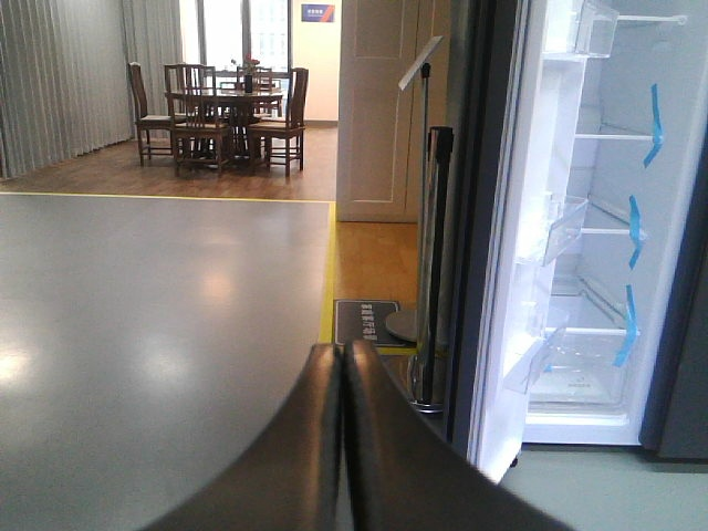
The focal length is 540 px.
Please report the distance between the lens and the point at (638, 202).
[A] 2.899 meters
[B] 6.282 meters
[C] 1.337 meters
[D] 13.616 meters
C
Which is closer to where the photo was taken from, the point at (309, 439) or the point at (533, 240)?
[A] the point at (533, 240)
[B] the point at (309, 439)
B
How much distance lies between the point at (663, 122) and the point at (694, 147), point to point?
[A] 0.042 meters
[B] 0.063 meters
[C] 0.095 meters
C
